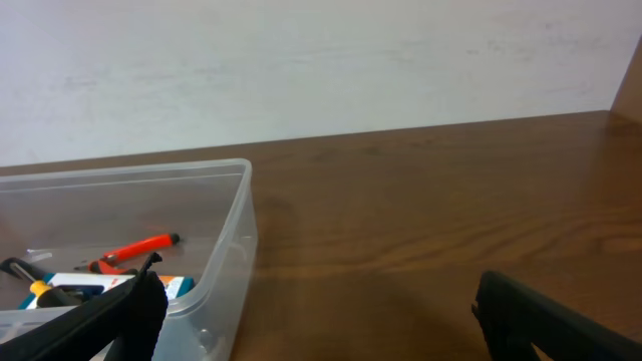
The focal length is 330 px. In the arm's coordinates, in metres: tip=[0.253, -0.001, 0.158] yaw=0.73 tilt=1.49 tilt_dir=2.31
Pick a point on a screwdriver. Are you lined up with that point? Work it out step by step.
Screwdriver: at (52, 296)
Going straight down, the gripper lands: below the image
Gap right in the image ≈ -0.227 m
Gap up in the image ≈ 0.113 m
Image right, in the arm's axes = (cos(yaw), sin(yaw)) = (cos(0.73), sin(0.73)) = (0.745, 0.667)
Image up, in the arm's axes = (-sin(yaw), cos(yaw)) = (-0.667, 0.745)
Move = gap right × image right + gap up × image up = -0.227 × (0.745, 0.667) + 0.113 × (-0.667, 0.745) = (-0.244, -0.067) m
New position = tip + move = (0.253, -0.001) + (-0.244, -0.067) = (0.009, -0.068) m
Length of the move = √((-0.244)² + (-0.067)²) = 0.253 m
Lined up (within 0.02 m)? 0.253 ≥ 0.02, so no
